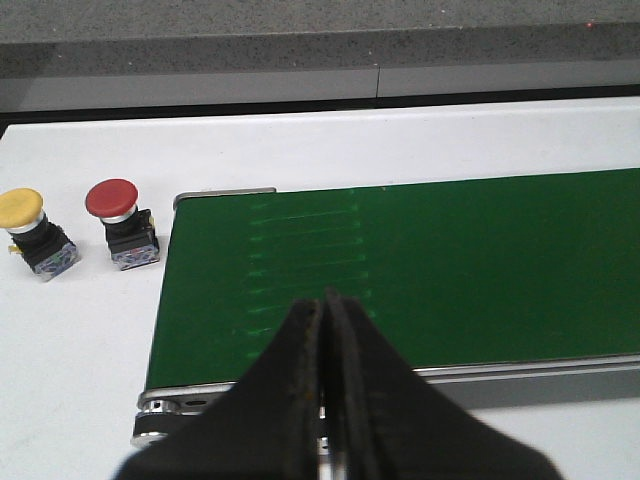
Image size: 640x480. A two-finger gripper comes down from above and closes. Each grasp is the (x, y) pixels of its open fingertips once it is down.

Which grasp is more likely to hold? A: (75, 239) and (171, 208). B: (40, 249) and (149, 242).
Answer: A

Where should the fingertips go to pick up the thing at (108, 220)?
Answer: [[86, 238], [159, 206]]

